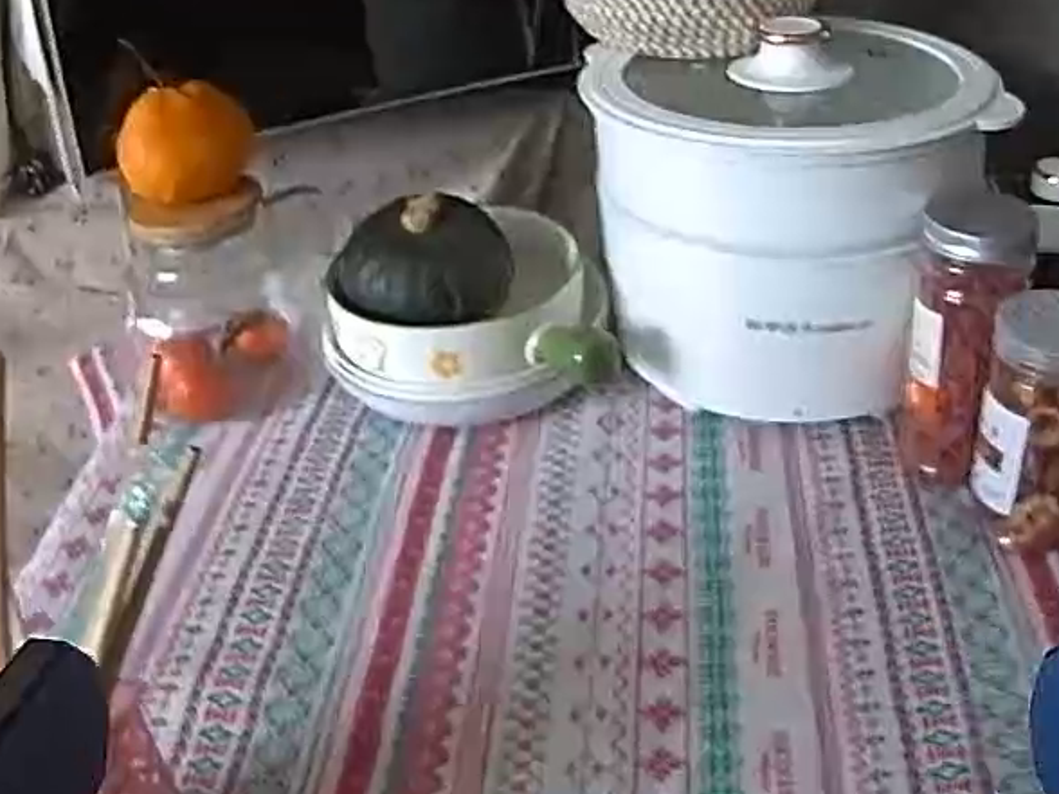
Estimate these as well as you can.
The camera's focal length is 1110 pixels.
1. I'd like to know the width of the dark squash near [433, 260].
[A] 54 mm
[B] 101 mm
[B] 101 mm
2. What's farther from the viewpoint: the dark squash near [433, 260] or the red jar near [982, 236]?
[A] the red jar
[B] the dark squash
[B] the dark squash
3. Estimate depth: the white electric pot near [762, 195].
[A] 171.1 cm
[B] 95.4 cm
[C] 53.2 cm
[C] 53.2 cm
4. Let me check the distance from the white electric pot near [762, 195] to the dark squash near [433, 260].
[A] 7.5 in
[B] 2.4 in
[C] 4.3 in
[A] 7.5 in
